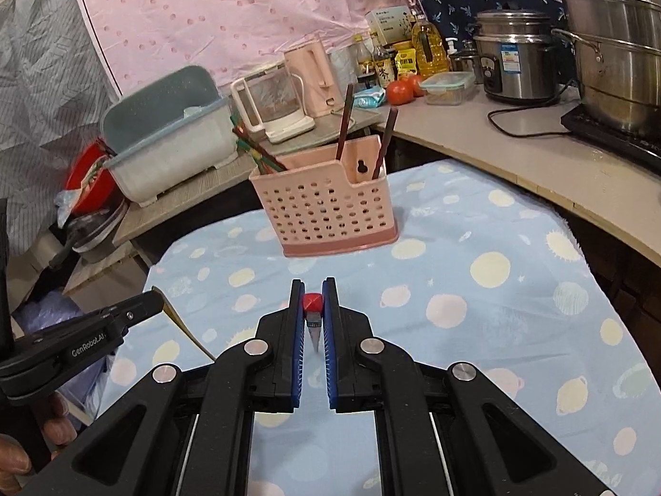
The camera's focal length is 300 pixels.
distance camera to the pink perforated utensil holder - 40.7 centimetres
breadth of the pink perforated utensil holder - 17.9 centimetres
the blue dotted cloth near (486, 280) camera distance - 30.5 centimetres
